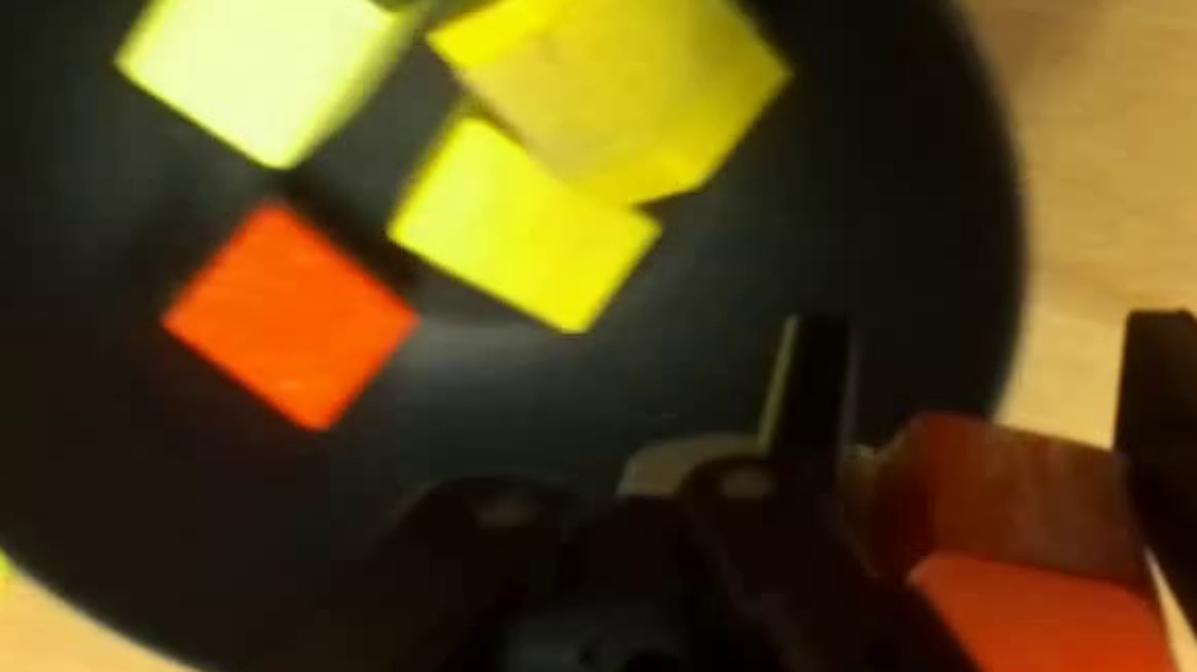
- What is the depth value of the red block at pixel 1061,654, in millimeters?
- 137 mm
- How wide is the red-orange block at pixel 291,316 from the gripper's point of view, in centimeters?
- 3 cm
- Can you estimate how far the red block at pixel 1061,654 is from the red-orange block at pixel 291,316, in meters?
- 0.17 m
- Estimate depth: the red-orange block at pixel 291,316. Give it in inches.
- 10 in
